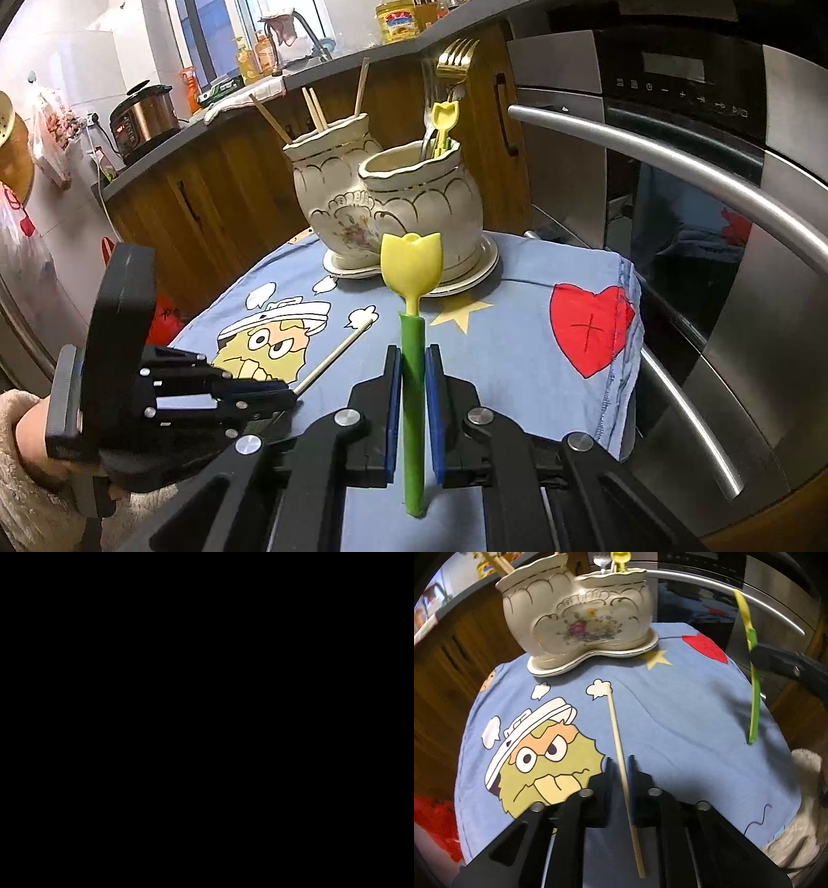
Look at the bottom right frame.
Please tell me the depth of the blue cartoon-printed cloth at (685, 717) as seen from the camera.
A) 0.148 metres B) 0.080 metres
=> A
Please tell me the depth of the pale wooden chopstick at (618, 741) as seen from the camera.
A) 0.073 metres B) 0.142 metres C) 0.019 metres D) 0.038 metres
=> B
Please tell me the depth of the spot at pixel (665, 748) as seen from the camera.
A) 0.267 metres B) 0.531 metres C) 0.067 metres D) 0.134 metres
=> D
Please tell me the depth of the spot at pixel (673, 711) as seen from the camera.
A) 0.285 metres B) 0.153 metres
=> B
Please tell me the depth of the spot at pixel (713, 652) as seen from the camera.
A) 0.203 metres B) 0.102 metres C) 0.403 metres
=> A
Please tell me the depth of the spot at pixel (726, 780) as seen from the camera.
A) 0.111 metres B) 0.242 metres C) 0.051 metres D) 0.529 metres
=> A
